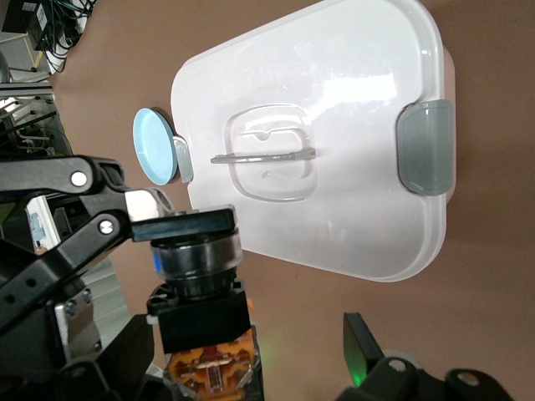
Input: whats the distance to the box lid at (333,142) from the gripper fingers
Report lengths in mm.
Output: 170 millimetres
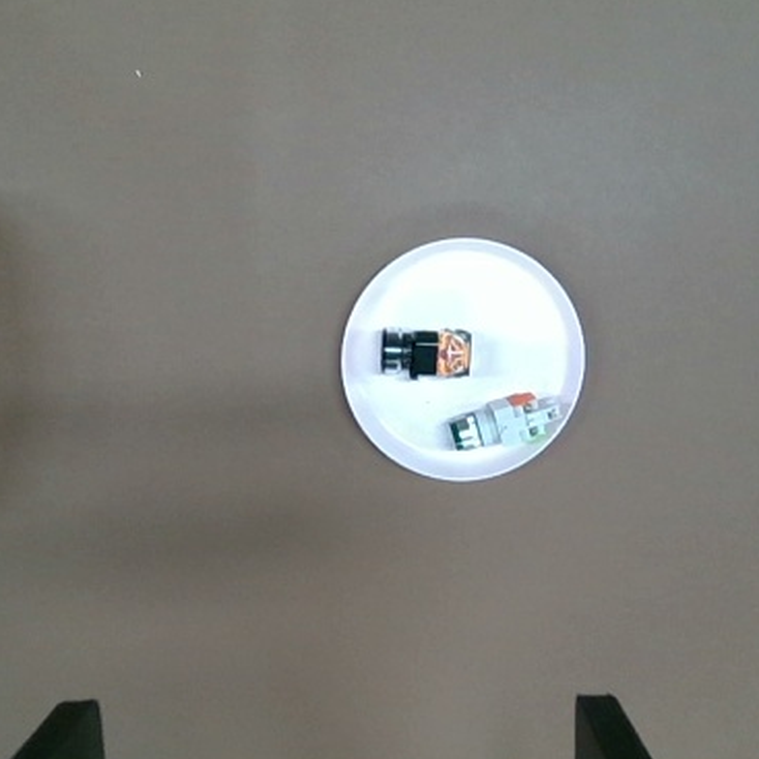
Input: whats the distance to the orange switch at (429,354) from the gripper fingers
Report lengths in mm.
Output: 447 millimetres
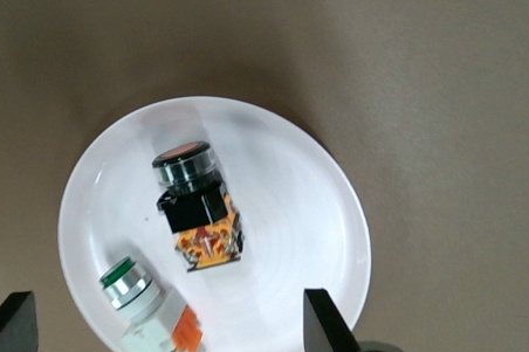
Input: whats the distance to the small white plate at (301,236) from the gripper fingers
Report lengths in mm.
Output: 122 millimetres
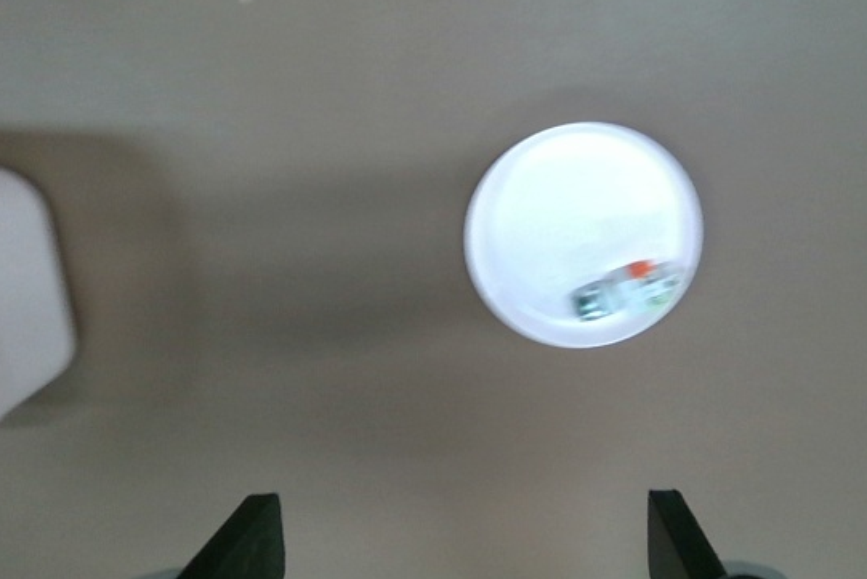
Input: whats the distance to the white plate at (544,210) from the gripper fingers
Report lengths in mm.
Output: 364 millimetres
